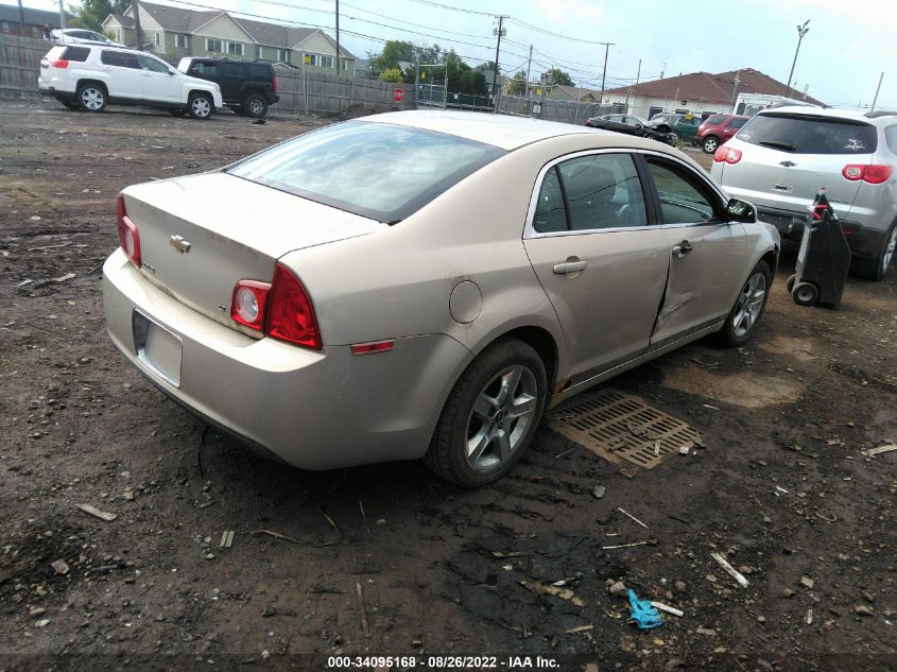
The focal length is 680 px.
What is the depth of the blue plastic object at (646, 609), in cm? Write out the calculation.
Endpoints: (627, 590), (660, 625)
Physical span ≈ 18.5 cm
Span in the image = sqrt((660 - 627)^2 + (625 - 590)^2) = 48 px
Distance from the camera = focal length * physical span / span in the image = 680 * 18.5 / 48 = 262.1 cm
